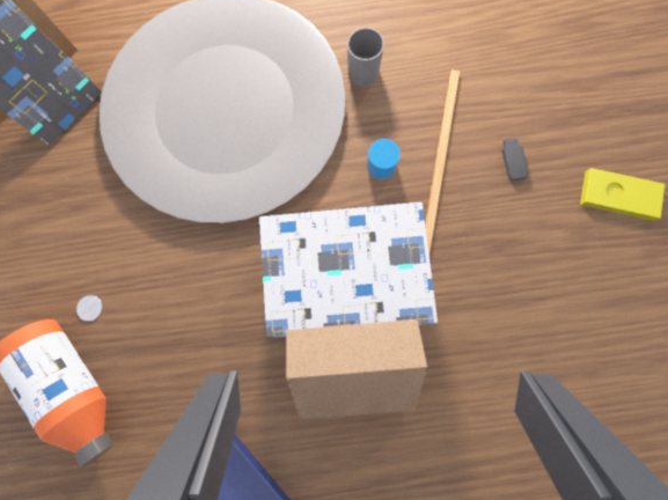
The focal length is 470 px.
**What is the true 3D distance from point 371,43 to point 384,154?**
12.3 cm

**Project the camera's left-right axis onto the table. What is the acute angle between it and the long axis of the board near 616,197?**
14 deg

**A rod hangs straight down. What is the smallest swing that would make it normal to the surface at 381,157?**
0 deg

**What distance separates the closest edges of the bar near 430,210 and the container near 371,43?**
7.5 cm

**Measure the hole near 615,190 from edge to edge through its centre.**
1.8 cm

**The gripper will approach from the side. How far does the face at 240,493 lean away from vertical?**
90 deg

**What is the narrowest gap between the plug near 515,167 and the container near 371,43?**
14.8 cm

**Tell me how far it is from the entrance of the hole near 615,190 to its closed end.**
0.3 cm

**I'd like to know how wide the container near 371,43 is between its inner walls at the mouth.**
3.4 cm

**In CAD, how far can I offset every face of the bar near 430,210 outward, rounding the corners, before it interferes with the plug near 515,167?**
5.5 cm

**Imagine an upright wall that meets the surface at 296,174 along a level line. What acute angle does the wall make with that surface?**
80 deg

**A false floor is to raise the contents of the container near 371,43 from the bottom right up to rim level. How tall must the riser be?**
4.7 cm

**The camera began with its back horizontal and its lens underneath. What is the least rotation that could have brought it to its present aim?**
11 deg

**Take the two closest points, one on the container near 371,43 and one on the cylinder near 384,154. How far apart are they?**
7.5 cm

